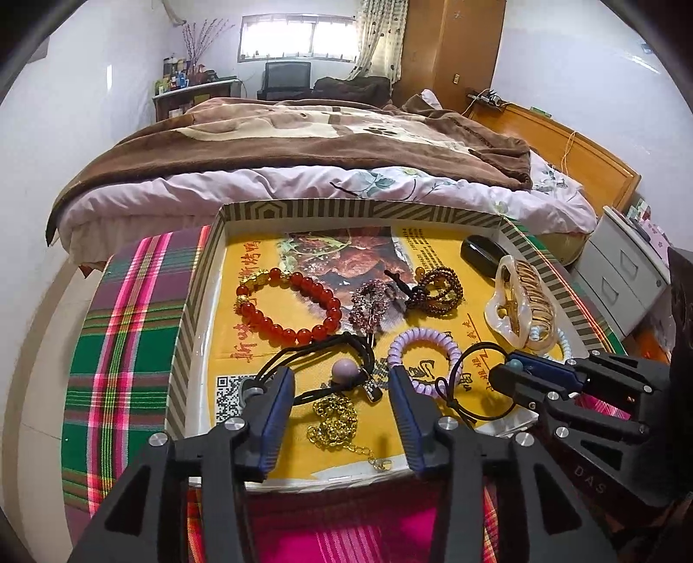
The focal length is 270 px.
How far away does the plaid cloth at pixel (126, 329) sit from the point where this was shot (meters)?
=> 0.157
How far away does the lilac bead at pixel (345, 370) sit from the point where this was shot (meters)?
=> 0.145
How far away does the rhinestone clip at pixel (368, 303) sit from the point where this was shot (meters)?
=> 0.197
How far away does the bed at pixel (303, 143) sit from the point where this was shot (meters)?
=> 0.621
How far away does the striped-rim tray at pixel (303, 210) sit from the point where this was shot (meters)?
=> 0.245
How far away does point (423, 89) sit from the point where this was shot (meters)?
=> 1.536
